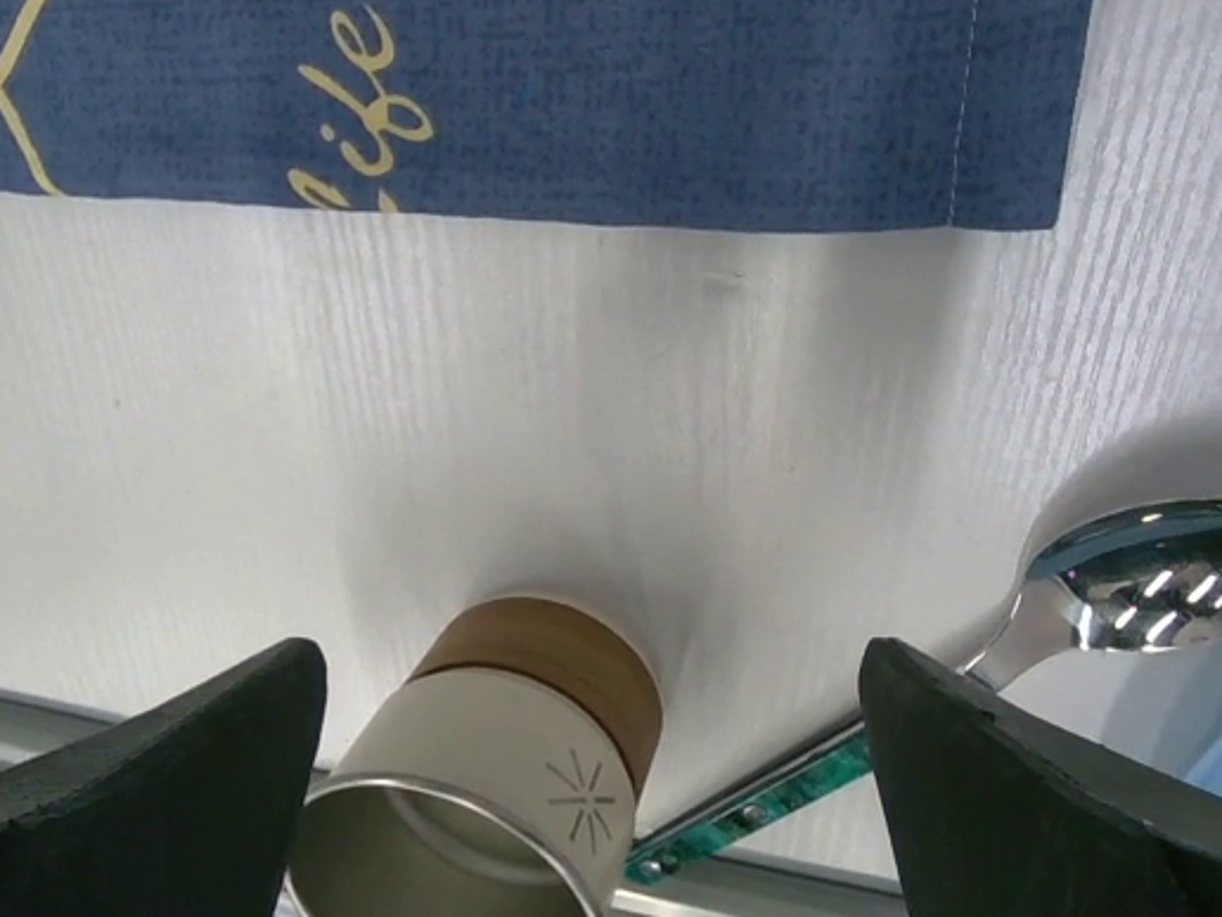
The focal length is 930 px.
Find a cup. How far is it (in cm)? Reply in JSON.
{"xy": [467, 832], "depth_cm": 25.6}
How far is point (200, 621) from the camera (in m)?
0.30
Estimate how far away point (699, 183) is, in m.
0.19
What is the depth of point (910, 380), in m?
0.20
